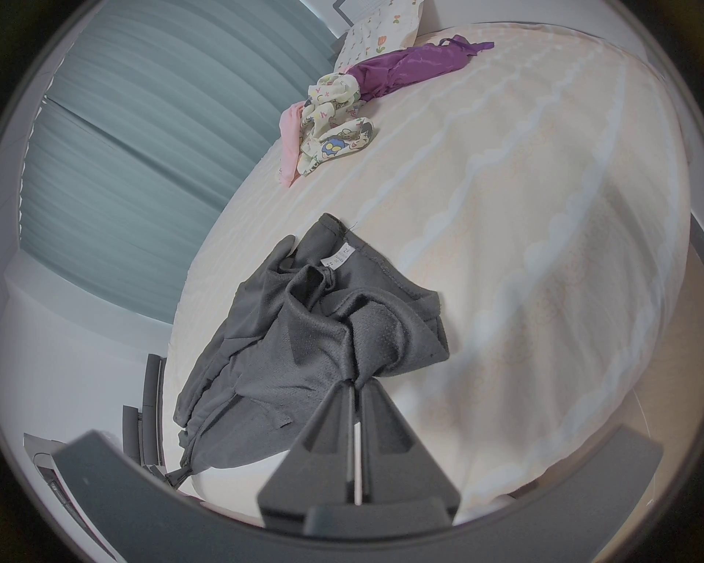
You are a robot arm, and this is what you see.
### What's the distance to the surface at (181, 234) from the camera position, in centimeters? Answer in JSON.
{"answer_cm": 130.2}

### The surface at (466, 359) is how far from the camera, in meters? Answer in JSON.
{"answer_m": 0.085}

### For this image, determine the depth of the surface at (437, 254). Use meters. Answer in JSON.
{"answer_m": 0.121}

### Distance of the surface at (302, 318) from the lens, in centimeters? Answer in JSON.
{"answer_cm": 10.5}

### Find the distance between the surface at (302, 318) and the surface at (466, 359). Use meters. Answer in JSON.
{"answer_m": 0.092}

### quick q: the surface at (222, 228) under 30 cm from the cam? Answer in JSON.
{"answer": false}

